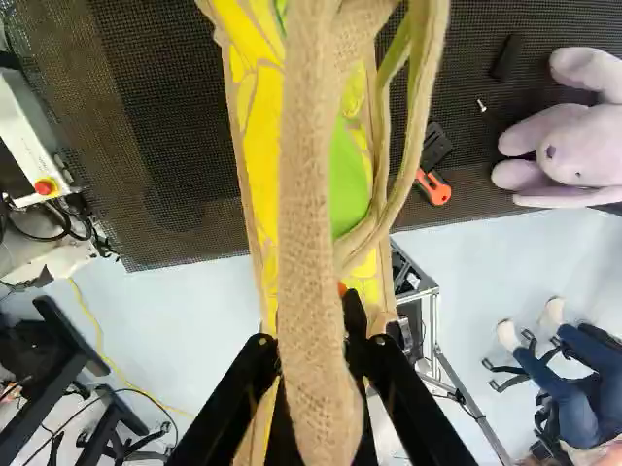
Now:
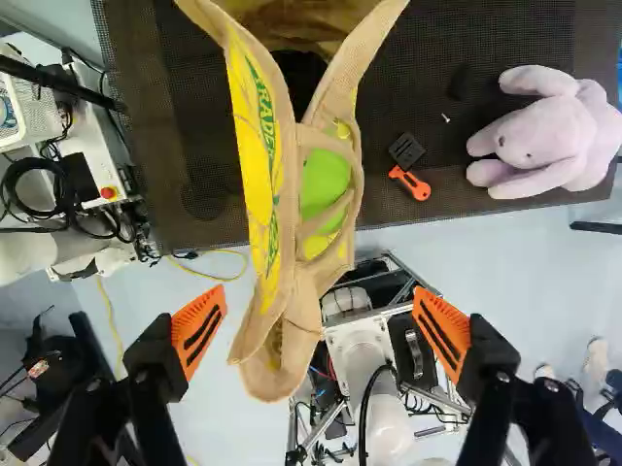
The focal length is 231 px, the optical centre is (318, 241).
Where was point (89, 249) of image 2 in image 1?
[38, 252]
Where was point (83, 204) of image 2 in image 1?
[15, 202]
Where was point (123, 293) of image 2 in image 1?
[90, 275]
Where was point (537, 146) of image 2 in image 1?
[593, 166]
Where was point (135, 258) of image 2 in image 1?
[96, 255]
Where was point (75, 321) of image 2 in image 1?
[41, 306]
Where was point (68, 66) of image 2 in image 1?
out of view
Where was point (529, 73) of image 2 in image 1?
[593, 63]
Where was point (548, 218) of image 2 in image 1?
hidden
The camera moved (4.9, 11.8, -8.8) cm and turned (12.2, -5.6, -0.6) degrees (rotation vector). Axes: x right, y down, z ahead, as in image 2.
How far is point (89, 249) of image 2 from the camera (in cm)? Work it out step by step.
In image 1: (38, 252)
Lens distortion: too large to triangulate
Depth ≈ 65.0 cm
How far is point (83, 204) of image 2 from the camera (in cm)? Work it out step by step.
In image 1: (15, 202)
Lens distortion: too large to triangulate
Depth ≈ 62.2 cm
